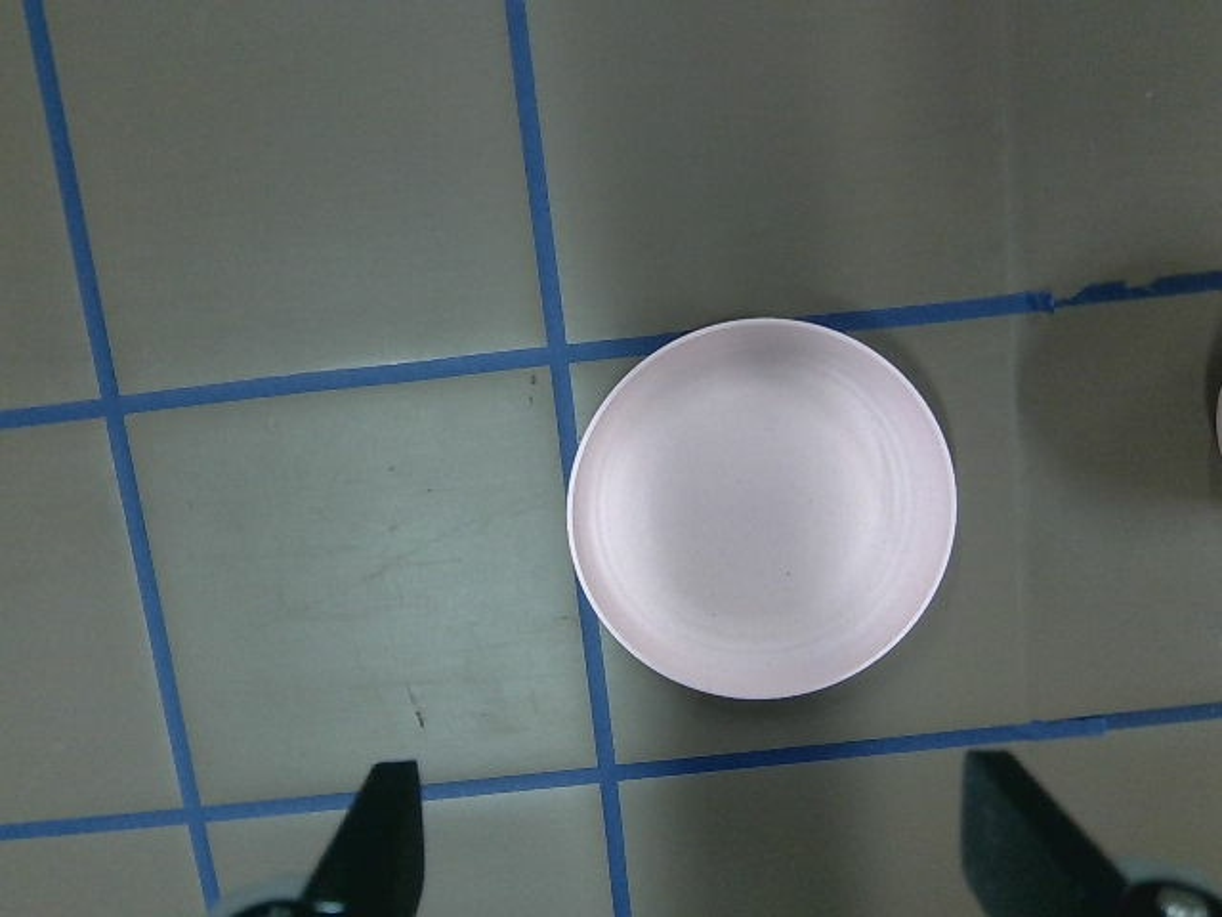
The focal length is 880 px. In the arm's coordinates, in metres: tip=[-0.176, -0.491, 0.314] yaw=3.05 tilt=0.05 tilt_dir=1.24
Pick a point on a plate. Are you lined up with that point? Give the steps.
Plate: at (764, 507)
Spot straight below the gripper: (646, 475)
Error right in the picture ≈ 0.064 m
Error up in the picture ≈ -0.018 m
Picture right, in the arm's axes = (cos(yaw), sin(yaw)) = (cos(3.05), sin(3.05)) = (-0.996, 0.091)
Picture up, in the arm's axes = (-sin(yaw), cos(yaw)) = (-0.091, -0.996)
Move = error right * picture right + error up * picture up = 0.064 * (-0.996, 0.091) + (-0.018) * (-0.091, -0.996) = (-0.062, 0.024) m
Goal = tip + move = (-0.176, -0.491) + (-0.062, 0.024) = (-0.238, -0.467) m
Length of the move = sqrt((-0.062)^2 + 0.024^2) = 0.066 m
Lined up (within 0.02 m)? 0.066 >= 0.02, so no
